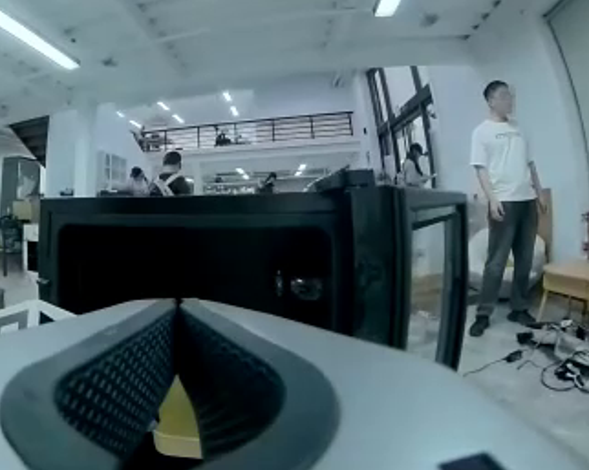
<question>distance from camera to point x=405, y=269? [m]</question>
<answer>Somewhere near 0.244 meters.</answer>
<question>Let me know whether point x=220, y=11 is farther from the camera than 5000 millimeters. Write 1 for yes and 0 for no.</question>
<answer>0</answer>
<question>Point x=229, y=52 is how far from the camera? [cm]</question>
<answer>274.6 centimeters from the camera.</answer>
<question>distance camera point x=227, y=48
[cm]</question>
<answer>Somewhere near 266.9 centimeters.</answer>
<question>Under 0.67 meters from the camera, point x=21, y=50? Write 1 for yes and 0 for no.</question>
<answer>0</answer>
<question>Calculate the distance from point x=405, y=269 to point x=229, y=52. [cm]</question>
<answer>My estimate is 338.3 centimeters.</answer>
